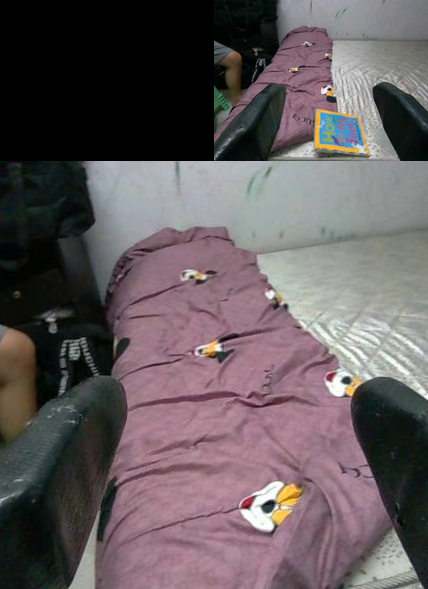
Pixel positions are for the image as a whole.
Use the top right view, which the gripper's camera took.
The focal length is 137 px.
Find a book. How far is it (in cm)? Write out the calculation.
Position in the image: (340, 132)
Edges: (314, 130), (364, 134)
Span in the image = sqrt((364 - 314)^2 + (134 - 130)^2) = 50 px
Physical span: about 17.9 cm
Depth = focal length * physical span / span in the image = 137 * 17.9 / 50 = 49.0 cm
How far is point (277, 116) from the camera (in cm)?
8.7
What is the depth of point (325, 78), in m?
0.75
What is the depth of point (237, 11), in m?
1.02
